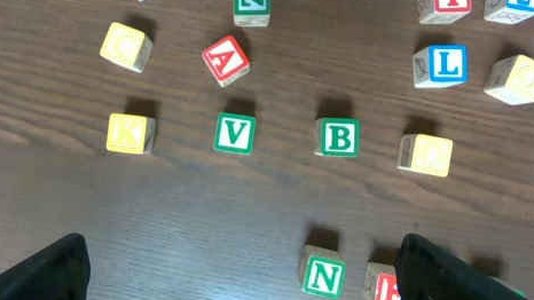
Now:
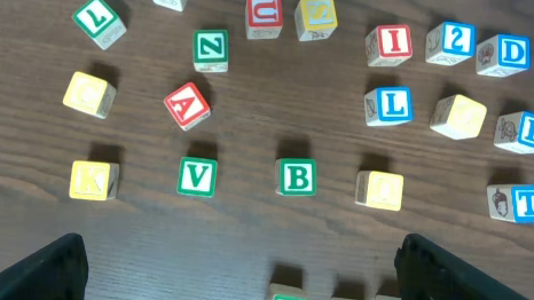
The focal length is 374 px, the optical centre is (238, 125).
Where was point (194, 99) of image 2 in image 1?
[233, 52]
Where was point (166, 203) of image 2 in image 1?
[202, 160]
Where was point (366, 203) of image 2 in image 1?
[410, 167]
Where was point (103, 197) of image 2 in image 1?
[140, 151]
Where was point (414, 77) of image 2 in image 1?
[469, 36]
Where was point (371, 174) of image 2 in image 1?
[418, 138]
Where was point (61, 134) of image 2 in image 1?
[98, 87]
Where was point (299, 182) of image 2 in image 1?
[341, 143]
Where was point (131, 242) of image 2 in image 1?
[166, 197]
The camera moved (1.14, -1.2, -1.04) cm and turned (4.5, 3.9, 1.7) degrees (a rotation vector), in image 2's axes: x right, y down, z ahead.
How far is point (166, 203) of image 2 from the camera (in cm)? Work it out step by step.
In image 1: (202, 160)
Lens distortion: small
Corrected for the turn = (202, 160) rotated by (-4.5, -3.9, -1.7) degrees = (177, 192)
Shift in x = 177 - 166 = 11 px
Pixels from centre = 177 - 238 = -61 px
Depth = (focal length * move right - pixels from centre * move ahead) / shift = (374 * 1.14 - (-61) * (-1.04)) / 11 = (426.36 - 63.44) / 11 = 362.92 / 11 = 33.0 cm
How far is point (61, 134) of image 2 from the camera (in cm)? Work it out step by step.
In image 1: (98, 87)
Lens distortion: small
Corrected for the turn = (98, 87) rotated by (-4.5, -3.9, -1.7) degrees = (68, 120)
Shift in y = 120 - 134 = -14 px
Pixels from centre = 120 - 125 = -5 px
Depth = (focal length * move down - pixels from centre * move ahead) / shift = (374 * (-1.2) - (-5) * (-1.04)) / (-14) = (-448.8 - 5.2) / (-14) = -454 / (-14) = 32.4 cm
